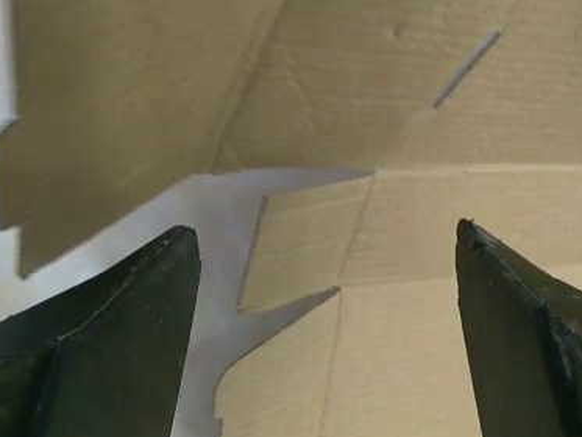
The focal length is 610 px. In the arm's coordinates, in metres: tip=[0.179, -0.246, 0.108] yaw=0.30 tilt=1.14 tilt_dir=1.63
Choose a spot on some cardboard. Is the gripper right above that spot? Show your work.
Cardboard: at (559, 78)
Spot straight below the gripper: (279, 248)
Error right in the picture ≈ 0.054 m
Error up in the picture ≈ 0.041 m
Picture right, in the arm's axes = (cos(yaw), sin(yaw)) = (cos(0.30), sin(0.30)) = (0.955, 0.296)
Picture up, in the arm's axes = (-sin(yaw), cos(yaw)) = (-0.296, 0.955)
Move = error right * picture right + error up * picture up = 0.054 * (0.955, 0.296) + 0.041 * (-0.296, 0.955) = (0.039, 0.055) m
New position = tip + move = (0.179, -0.246) + (0.039, 0.055) = (0.218, -0.191) m
Length of the move = sqrt(0.039^2 + 0.055^2) = 0.067 m
Lined up (within 0.02 m)? 0.067 >= 0.02, so no
